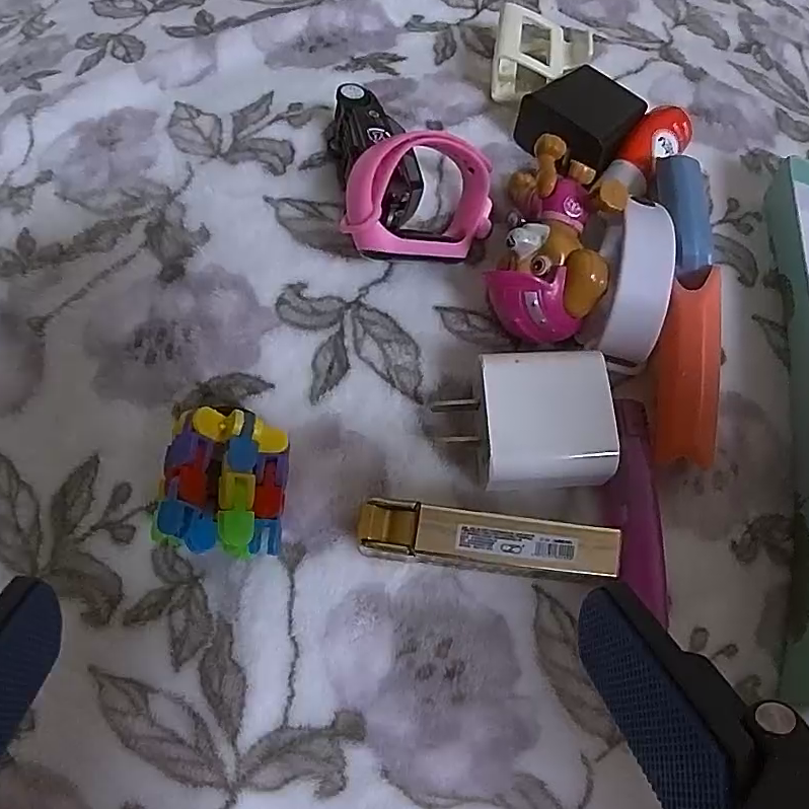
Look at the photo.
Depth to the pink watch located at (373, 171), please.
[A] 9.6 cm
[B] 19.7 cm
B

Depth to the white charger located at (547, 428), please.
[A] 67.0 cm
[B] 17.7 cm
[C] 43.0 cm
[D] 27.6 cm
B

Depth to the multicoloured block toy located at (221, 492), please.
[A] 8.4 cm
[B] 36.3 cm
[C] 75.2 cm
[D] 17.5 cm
D

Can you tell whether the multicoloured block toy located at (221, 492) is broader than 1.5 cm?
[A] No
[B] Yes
B

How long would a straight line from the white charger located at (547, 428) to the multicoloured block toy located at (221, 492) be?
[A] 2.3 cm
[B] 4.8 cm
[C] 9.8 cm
C

